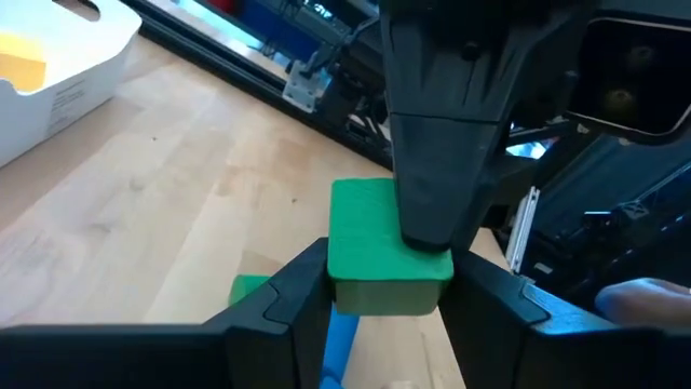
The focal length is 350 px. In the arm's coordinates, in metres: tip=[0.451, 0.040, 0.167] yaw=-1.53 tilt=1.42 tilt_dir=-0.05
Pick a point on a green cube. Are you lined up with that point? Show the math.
Green cube: at (390, 277)
Spot straight below the gripper: (380, 259)
Offset right in the image ≈ -0.008 m, after correcting for the viewing angle (in raw pixels, the point is right of the landing spot)
Offset up in the image ≈ -0.024 m
Image right, in the arm's axes = (cos(yaw), sin(yaw)) = (cos(-1.53), sin(-1.53)) = (0.041, -0.999)
Image up, in the arm's axes = (-sin(yaw), cos(yaw)) = (0.999, 0.041)
Move = offset right * image right + offset up * image up = -0.008 * (0.041, -0.999) + (-0.024) * (0.999, 0.041) = (-0.024, 0.007) m
Target = tip + move = (0.451, 0.040) + (-0.024, 0.007) = (0.427, 0.047) m
Length of the move = sqrt((-0.024)^2 + 0.007^2) = 0.025 m
Lined up (within 0.02 m)? 0.025 >= 0.02, so no
